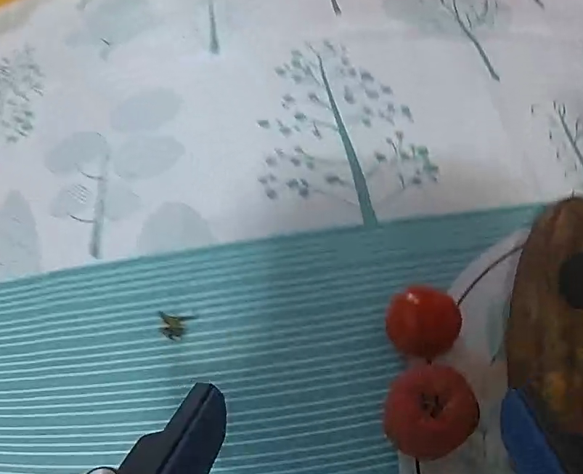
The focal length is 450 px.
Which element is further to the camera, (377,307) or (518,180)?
(518,180)

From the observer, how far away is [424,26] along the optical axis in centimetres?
26.2

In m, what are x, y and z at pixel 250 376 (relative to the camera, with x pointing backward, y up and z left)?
(-0.166, -0.053, 0.017)

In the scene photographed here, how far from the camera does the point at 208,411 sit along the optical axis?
0.105 metres

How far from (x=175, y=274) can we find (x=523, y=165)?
0.581 ft

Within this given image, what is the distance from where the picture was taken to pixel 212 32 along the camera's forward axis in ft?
0.880

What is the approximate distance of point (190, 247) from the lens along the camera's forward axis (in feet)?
0.637

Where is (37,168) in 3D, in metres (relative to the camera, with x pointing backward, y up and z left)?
(-0.226, 0.041, 0.147)

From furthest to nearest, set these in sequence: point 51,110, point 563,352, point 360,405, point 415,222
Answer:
point 51,110
point 415,222
point 360,405
point 563,352

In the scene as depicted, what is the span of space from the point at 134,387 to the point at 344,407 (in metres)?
0.085

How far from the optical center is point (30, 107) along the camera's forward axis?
25.3 centimetres

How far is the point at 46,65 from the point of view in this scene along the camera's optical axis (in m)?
0.273

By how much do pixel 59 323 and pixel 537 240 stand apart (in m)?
0.209

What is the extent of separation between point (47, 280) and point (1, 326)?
35 mm

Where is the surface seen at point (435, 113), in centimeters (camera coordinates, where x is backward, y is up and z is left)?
(-22.4, 6.7, -7.5)

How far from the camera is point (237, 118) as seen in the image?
0.750 ft

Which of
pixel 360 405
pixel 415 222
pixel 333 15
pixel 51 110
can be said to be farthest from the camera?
pixel 333 15

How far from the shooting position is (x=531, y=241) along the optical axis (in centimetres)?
16.3

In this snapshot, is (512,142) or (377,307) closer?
(377,307)

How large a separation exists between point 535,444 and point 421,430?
2.01 inches

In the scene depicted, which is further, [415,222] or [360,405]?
[415,222]

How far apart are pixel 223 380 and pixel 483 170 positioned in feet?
0.510

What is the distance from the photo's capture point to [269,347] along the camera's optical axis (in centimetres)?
17.1
